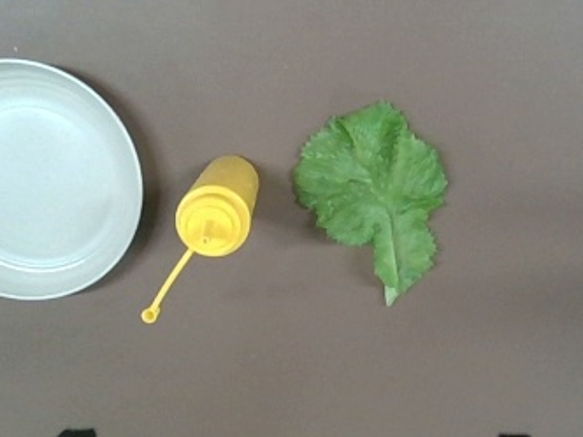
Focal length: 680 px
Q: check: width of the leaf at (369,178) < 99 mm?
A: No
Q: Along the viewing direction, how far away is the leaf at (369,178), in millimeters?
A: Approximately 546 mm
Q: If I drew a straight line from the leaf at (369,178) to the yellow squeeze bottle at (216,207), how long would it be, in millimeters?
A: Approximately 154 mm
